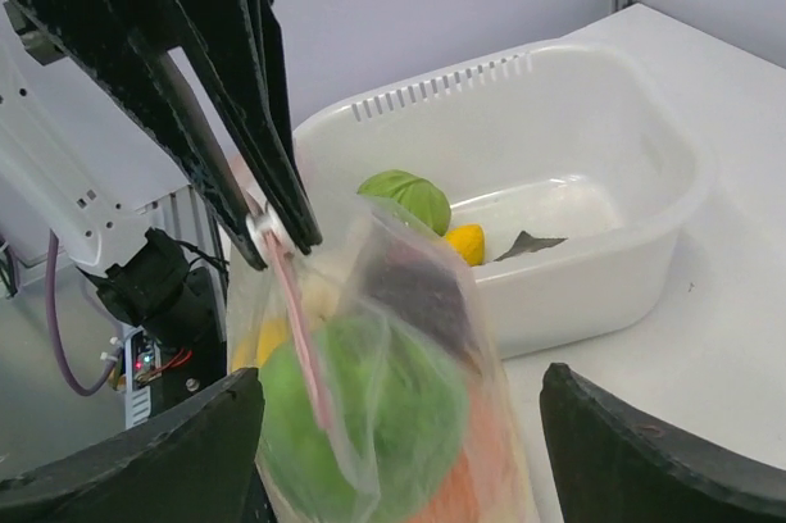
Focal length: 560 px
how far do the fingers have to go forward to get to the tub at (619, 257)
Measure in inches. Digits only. 7.3
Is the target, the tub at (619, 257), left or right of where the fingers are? right
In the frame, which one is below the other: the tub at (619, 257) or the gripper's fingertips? the gripper's fingertips
